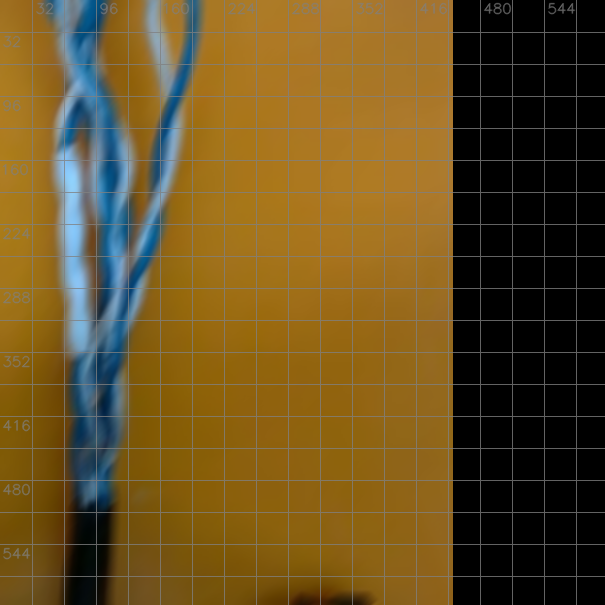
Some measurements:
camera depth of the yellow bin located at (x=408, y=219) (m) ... 0.088
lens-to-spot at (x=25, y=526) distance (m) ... 0.096
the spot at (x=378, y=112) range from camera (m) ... 0.083
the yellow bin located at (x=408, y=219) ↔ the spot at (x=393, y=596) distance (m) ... 0.054
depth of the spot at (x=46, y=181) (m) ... 0.079
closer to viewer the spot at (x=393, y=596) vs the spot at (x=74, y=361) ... spot at (x=74, y=361)
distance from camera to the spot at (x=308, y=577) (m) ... 0.105
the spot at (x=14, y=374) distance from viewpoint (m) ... 0.088
